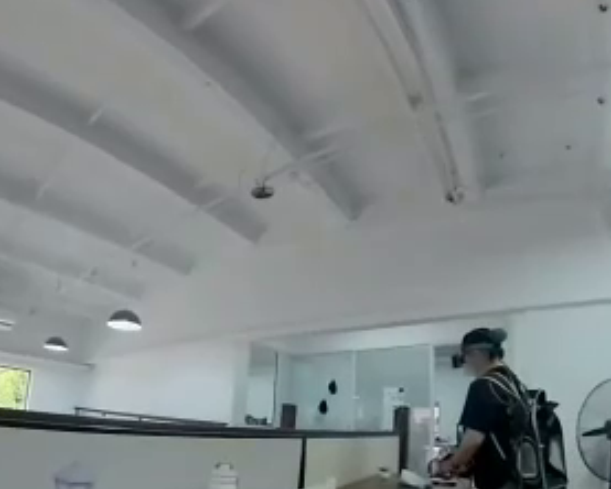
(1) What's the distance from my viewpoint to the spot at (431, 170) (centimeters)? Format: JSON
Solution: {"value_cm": 398.9}
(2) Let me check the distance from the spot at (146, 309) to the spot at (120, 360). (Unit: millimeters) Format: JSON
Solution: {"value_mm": 1118}
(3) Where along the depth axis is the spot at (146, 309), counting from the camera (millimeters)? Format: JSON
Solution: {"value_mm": 5771}
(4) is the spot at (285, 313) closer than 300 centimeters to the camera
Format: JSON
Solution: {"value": false}
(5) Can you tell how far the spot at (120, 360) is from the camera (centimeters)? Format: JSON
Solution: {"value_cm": 510.7}
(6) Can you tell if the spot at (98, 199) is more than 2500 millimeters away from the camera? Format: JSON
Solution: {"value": true}
